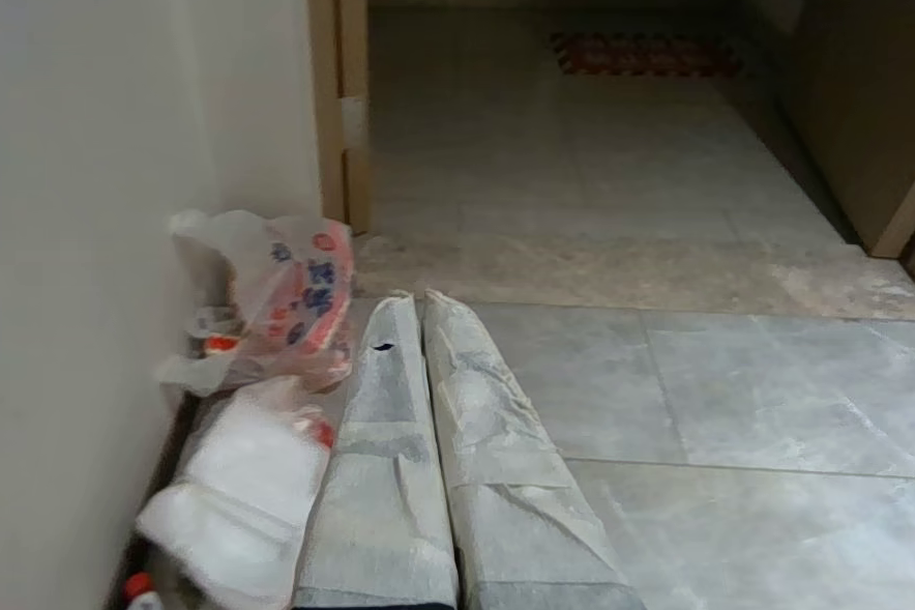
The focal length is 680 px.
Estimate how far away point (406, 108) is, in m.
1.973
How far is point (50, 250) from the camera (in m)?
0.654
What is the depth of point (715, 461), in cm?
100.9
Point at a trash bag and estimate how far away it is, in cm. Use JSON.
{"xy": [272, 335], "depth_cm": 102.2}
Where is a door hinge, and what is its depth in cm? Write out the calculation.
Location: (351, 104)
Endpoints: (353, 96), (353, 148)
Apparent size = 148 - 96 = 52 px
Physical size ≈ 9.4 cm
Depth = focal length × physical size / apparent size = 680 × 9.4 / 52 = 122.9 cm
